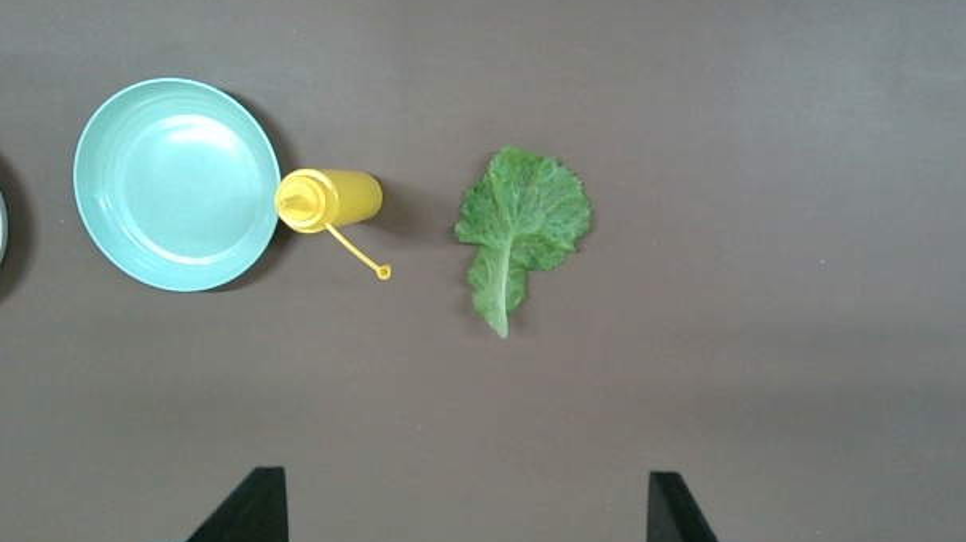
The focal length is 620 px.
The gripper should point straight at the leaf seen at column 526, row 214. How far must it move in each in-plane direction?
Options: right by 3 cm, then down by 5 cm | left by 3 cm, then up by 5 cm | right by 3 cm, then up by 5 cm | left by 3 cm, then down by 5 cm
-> right by 3 cm, then up by 5 cm
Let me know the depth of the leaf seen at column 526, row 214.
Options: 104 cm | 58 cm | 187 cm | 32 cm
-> 58 cm
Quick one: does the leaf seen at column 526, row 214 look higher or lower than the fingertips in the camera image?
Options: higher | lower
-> higher
